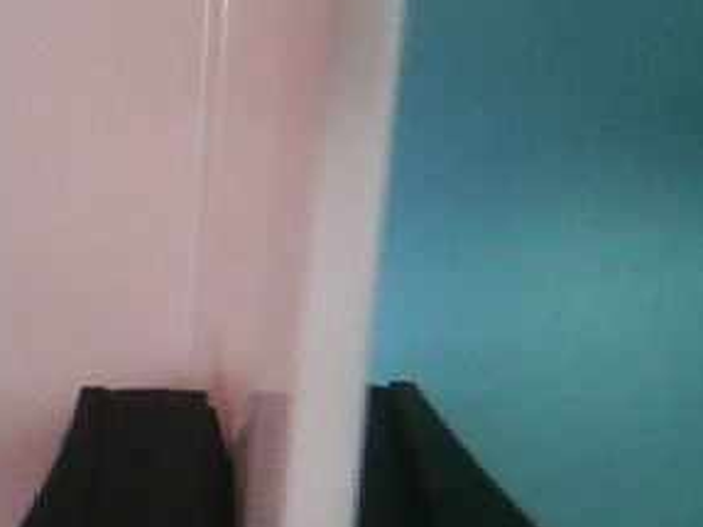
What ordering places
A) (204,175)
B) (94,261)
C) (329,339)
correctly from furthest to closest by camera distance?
(94,261) > (204,175) > (329,339)

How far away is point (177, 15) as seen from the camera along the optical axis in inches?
6.59

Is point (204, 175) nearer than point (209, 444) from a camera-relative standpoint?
No

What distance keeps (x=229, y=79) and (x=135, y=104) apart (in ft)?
0.094

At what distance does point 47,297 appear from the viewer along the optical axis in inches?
6.94

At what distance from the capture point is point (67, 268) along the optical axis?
0.176 meters

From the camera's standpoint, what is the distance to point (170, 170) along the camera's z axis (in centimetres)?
16.6

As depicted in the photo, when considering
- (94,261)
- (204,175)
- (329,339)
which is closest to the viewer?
(329,339)

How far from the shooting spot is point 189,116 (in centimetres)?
16.2

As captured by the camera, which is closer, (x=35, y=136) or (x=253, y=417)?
(x=253, y=417)

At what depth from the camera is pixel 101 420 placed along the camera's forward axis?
10.8 cm

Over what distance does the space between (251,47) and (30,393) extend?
2.39 inches

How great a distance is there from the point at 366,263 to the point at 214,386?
0.031 m

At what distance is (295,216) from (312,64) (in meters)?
0.025

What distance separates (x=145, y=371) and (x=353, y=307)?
6.0 centimetres

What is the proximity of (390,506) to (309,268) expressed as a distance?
0.023 m

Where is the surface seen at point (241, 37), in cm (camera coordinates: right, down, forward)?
(-1.4, -2.8, 15.0)

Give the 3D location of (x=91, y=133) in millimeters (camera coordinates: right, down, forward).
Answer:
(-38, -19, 175)

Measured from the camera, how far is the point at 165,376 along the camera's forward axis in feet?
0.493

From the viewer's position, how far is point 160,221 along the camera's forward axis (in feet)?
0.542

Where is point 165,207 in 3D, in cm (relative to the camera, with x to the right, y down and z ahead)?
(-2.5, -0.8, 16.4)

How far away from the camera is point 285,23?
0.145 m

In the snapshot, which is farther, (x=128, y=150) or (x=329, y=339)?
(x=128, y=150)
